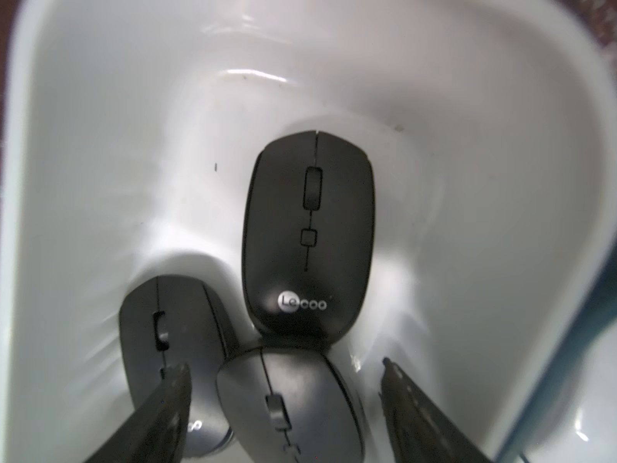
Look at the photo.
The up/down move of the end effector in its own frame that lines it up with the white tray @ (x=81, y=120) is eight centimetres up.
The up/down move of the end effector in its own frame that lines it up with the black mouse is two centimetres down.
With respect to the gripper tips, the lateral displacement of the white tray is seven centimetres to the left.
